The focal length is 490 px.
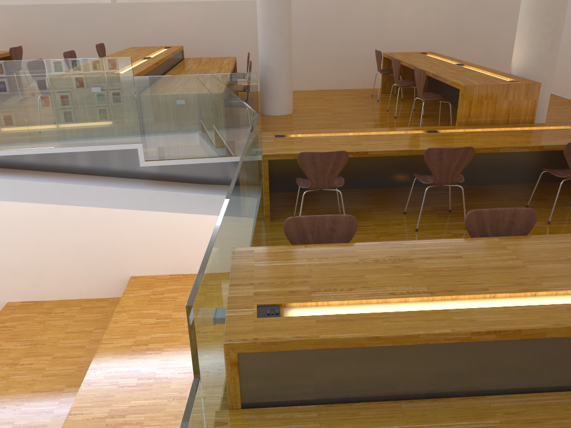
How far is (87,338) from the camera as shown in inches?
330

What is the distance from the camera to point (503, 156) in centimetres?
487

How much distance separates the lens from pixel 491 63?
8166 millimetres

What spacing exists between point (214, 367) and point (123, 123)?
3012 mm

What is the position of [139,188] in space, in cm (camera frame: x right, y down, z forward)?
(-140, -25, 474)

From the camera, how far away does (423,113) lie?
6.16 meters

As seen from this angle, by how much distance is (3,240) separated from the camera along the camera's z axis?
8.94 meters

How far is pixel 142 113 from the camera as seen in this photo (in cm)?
448

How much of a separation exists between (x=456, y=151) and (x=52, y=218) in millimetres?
7471

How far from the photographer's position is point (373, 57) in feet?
26.3

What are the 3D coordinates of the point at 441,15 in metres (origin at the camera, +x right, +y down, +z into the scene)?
(2.48, -3.14, 7.83)

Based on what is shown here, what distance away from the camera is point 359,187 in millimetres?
4922

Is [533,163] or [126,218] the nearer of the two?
[533,163]

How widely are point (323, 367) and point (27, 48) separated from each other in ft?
25.7

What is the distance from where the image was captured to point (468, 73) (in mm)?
5303

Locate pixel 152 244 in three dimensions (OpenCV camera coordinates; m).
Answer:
(-2.46, 0.57, 9.14)

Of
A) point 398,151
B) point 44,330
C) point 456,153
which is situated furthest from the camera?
point 44,330

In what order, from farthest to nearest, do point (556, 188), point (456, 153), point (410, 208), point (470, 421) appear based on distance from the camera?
point (556, 188) > point (410, 208) > point (456, 153) > point (470, 421)

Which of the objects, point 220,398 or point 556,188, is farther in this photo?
point 556,188

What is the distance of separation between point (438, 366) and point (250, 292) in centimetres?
80

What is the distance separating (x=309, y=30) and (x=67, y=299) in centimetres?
666

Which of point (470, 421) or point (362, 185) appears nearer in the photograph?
point (470, 421)

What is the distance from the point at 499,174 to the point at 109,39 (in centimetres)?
607
